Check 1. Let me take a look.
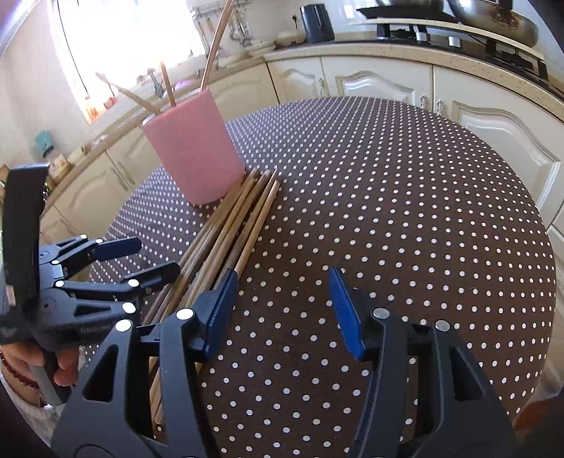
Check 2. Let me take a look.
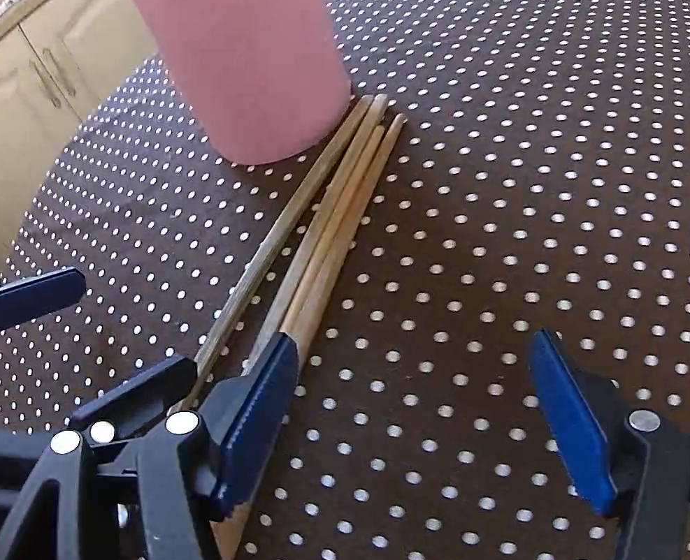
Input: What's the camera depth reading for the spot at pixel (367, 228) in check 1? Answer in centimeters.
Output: 15
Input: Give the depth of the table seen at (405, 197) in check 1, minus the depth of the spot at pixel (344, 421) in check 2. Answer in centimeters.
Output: 2
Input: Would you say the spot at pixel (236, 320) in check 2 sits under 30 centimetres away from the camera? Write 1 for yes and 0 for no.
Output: 1
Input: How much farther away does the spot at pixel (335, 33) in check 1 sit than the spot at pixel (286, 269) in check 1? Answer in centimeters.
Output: 77
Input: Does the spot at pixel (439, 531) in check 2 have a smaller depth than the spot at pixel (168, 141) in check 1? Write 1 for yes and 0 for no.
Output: 1
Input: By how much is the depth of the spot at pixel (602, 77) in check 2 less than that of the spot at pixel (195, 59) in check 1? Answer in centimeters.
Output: 88
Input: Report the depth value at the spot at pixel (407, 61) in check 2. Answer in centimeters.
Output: 21
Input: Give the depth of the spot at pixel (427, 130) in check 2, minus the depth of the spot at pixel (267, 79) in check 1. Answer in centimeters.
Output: -70
